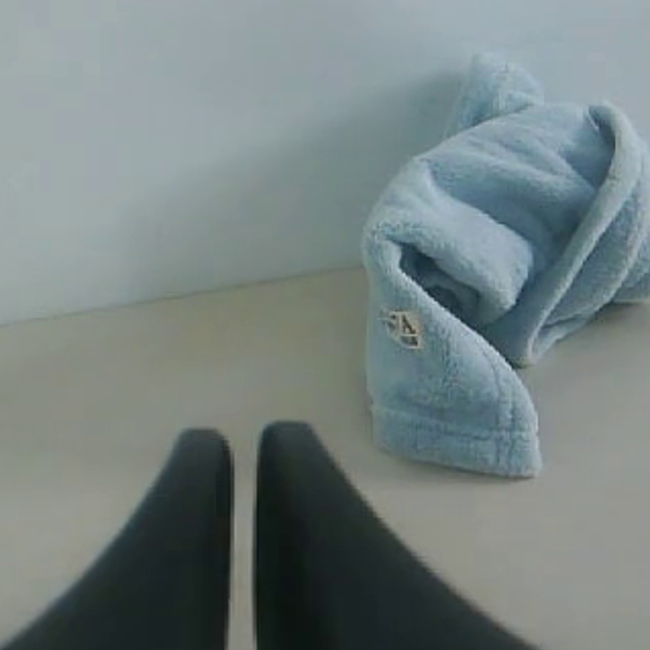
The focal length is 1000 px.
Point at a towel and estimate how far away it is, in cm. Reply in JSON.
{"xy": [510, 284], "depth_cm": 51.4}
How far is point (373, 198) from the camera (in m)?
0.719
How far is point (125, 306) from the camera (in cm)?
70.6
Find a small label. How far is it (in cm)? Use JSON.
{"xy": [404, 331], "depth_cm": 49.1}
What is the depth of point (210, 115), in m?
0.667
